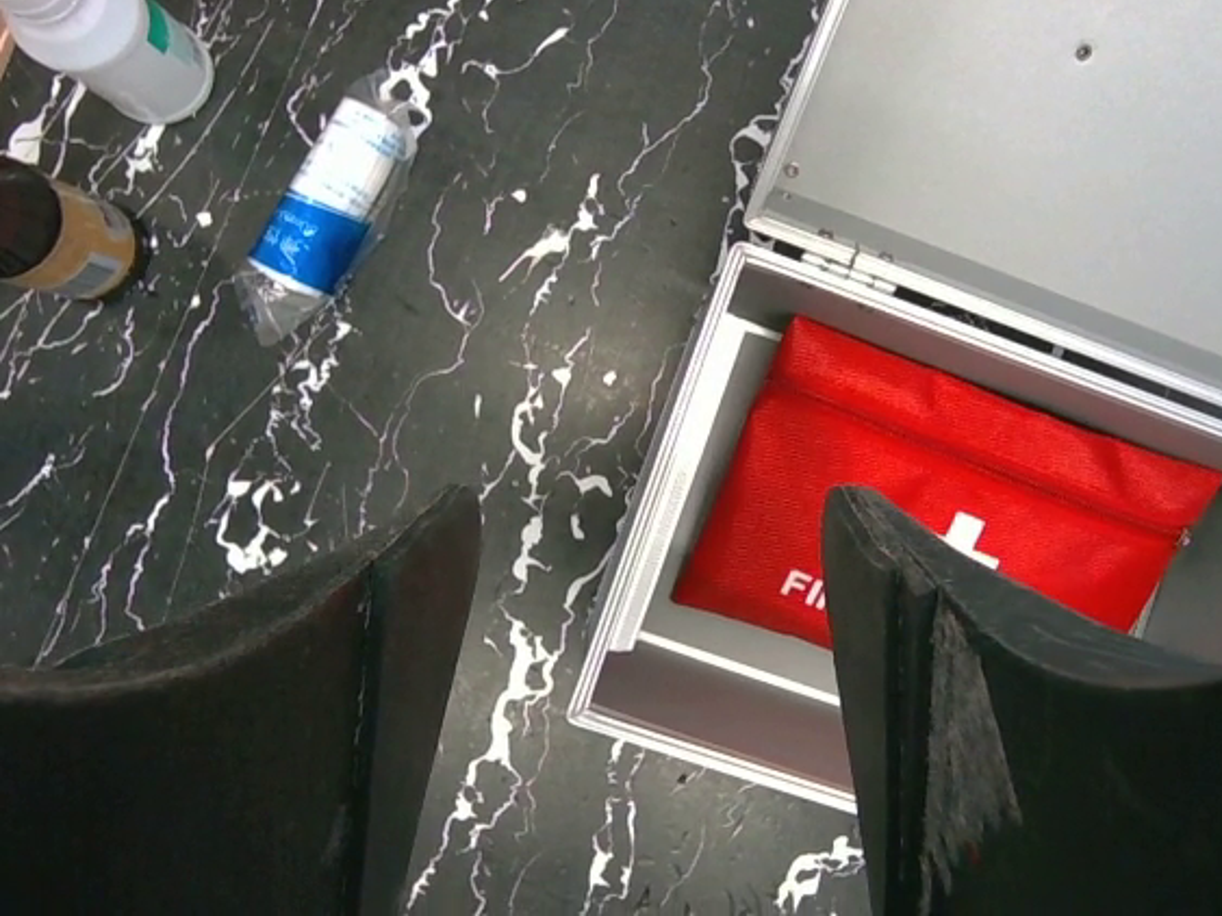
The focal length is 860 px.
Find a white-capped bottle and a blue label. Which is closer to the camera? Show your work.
White-capped bottle: pixel (79, 16), depth ~ 29.2 cm
Blue label: pixel (311, 244), depth ~ 34.6 cm
Depths: 29.2 < 34.6
Answer: white-capped bottle
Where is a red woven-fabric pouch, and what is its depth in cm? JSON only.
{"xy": [1068, 509], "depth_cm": 34.1}
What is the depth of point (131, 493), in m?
0.363
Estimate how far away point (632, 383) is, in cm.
38.4
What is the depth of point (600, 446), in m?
0.382
